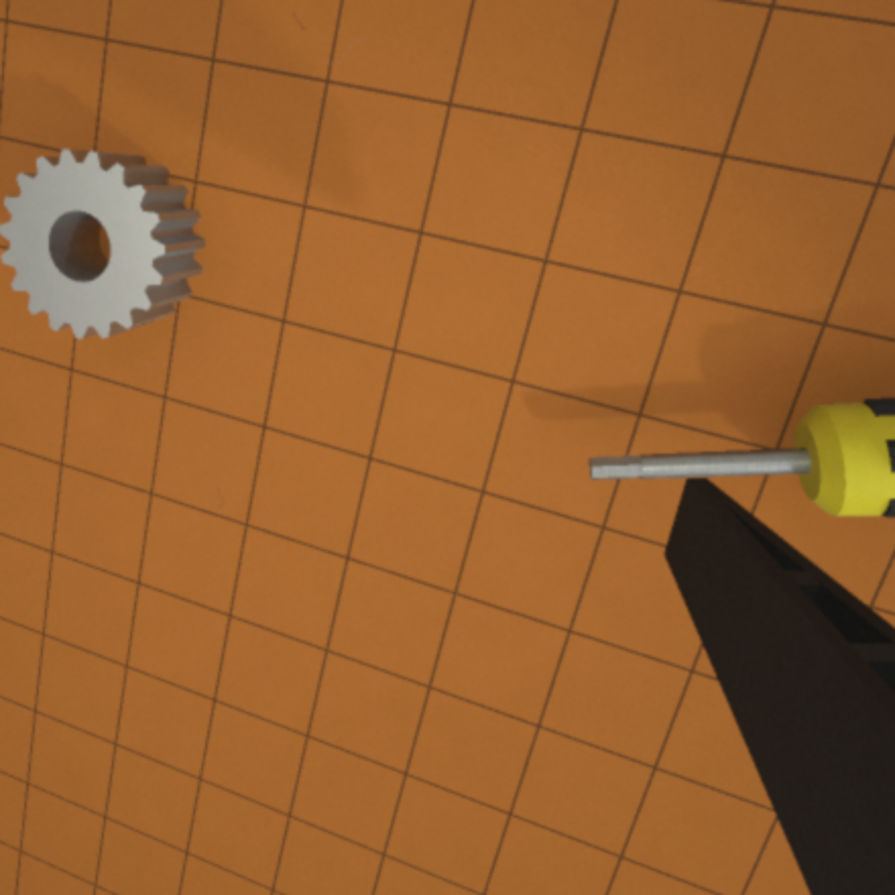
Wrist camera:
end effector to the gear @ (x=74, y=249) axial: 0.08 m
the screwdriver @ (x=826, y=456) left/right of gripper: Right
TCP advance needed to reach pixel (x=312, y=802): 0.04 m
left/right shift for the gear @ (x=74, y=249): Left 0.06 m
wrist image vertical delta from the gripper axis to the gear @ (x=74, y=249): Up 0.01 m
required vertical end effector shift to pixel (x=312, y=802), wrist frame: Down 0.14 m
